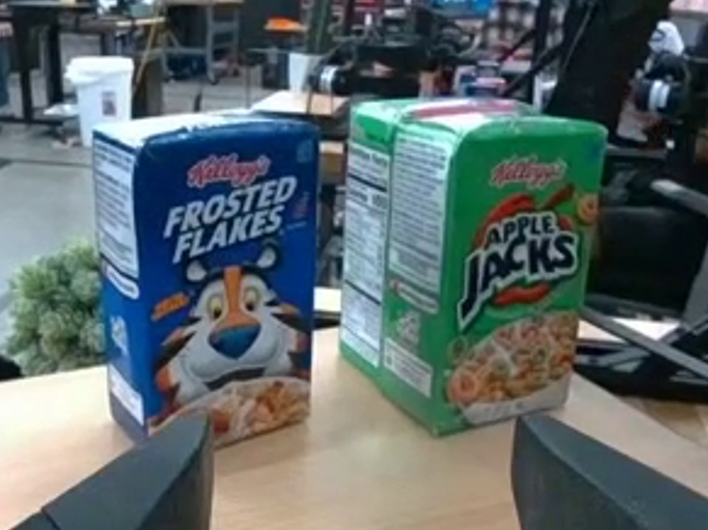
Q: Please determine whether the point at (392, 249) is closer to the camera than the point at (115, 105). (Y/N)
A: Y
Q: Can you tell me which is farther away, the point at (332, 363) or the point at (1, 244)?
A: the point at (1, 244)
Q: Which one's nearer, the point at (480, 443) or the point at (147, 465)?
A: the point at (147, 465)
Q: Estimate how far the point at (83, 523) lies from the point at (1, 244) in the physical scene. Measure in millimeters. A rough figure will do.
A: 4011 millimeters
Q: Looking at this photo, what's the depth of the point at (83, 523), in millimeters? A rough figure will do.
A: 68 millimeters
Q: Based on this photo, what's the distance between the point at (115, 105) and the point at (147, 465), in millimeters? A rough figure will do.
A: 5451 millimeters
